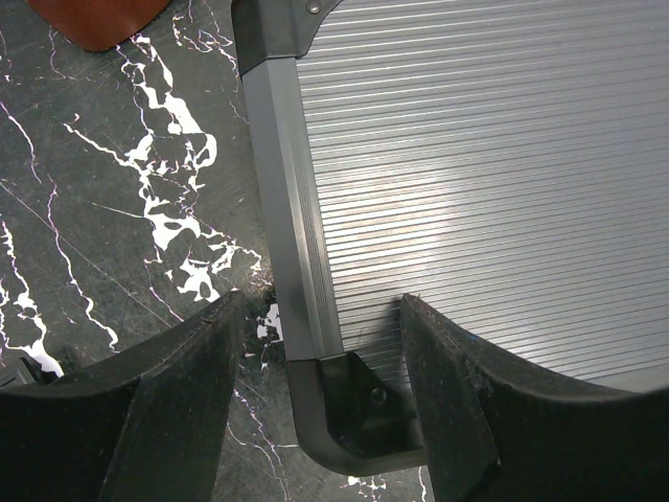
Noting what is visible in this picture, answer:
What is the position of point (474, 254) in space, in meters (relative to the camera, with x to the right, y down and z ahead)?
(0.056, 0.000, 0.155)

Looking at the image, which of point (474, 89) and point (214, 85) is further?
point (214, 85)

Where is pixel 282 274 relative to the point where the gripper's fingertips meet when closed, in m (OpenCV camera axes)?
(-0.015, -0.011, 0.004)

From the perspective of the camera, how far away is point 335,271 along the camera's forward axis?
0.149 meters

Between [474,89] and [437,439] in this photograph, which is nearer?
[437,439]

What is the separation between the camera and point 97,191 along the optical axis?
0.241 meters

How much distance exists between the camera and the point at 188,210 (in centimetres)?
24.5

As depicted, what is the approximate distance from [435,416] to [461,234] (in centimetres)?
7.5

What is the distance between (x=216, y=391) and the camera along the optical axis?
0.112m

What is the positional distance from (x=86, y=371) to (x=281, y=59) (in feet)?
0.409

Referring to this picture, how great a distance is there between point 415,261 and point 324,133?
59mm

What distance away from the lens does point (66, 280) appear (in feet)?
0.776

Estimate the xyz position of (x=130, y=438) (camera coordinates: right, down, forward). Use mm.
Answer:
(-30, 28, 63)

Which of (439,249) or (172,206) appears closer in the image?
(439,249)

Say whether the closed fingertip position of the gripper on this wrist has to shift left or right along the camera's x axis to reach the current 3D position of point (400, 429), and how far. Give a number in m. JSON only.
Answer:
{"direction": "right", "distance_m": 0.028}

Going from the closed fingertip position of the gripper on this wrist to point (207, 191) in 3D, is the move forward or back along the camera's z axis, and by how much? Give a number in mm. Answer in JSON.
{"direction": "forward", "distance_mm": 97}

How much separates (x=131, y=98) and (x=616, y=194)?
0.849ft

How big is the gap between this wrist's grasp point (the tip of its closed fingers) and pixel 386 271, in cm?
2.7

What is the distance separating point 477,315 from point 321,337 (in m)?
0.059

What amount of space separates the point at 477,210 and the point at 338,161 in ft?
0.184

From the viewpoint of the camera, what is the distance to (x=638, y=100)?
164mm

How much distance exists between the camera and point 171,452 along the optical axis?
0.080 meters

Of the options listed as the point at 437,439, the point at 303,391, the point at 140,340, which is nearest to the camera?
the point at 437,439

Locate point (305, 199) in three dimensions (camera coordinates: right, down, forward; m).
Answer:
(-0.008, -0.020, 0.150)

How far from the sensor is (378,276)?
0.151 meters

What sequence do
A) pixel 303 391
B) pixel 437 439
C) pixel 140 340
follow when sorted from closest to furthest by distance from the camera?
pixel 437 439 < pixel 303 391 < pixel 140 340

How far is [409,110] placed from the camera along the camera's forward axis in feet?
0.511
